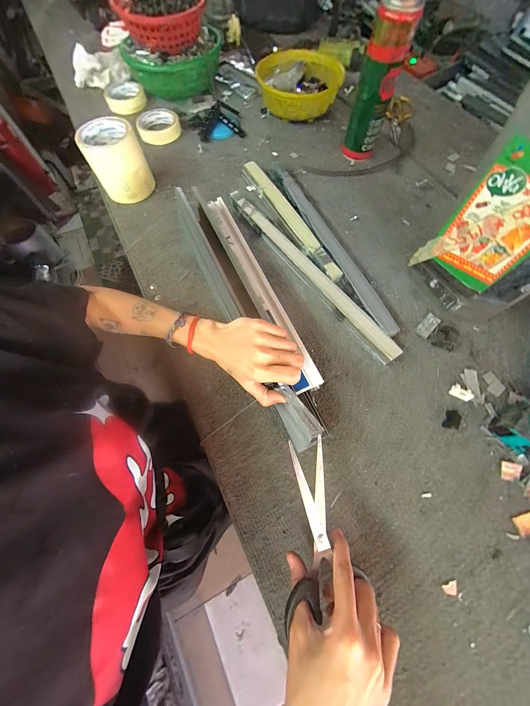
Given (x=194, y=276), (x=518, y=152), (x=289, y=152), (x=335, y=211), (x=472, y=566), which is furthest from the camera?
(x=289, y=152)

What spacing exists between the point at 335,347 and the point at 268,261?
18.9 centimetres

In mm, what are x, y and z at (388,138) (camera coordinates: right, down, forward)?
(276, -477, 552)

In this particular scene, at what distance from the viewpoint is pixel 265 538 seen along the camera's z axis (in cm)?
27.8

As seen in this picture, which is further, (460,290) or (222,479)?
(460,290)

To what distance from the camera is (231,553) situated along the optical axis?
1.147 metres

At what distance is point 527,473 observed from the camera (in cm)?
29.6

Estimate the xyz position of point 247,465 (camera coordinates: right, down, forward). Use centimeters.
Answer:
(-2.2, 13.9, 30.7)

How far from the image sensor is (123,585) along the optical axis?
0.621 ft

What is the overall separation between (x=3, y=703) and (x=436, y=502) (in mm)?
372

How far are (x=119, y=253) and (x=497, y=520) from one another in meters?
2.136

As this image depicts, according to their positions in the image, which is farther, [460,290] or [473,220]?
[460,290]

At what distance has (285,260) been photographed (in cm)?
42.5

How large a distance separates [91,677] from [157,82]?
0.932 m

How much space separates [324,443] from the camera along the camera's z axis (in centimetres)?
31.8

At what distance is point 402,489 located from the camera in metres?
0.297

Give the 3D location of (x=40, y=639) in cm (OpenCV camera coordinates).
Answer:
(-12.8, 16.3, 14.1)

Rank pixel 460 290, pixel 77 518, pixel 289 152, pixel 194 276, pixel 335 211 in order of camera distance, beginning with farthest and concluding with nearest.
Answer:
pixel 289 152 → pixel 335 211 → pixel 194 276 → pixel 460 290 → pixel 77 518

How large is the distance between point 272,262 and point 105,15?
3.247 feet

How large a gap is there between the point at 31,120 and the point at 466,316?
2678mm

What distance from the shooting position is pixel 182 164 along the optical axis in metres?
0.543

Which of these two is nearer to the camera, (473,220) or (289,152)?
(473,220)

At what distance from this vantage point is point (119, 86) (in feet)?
1.981
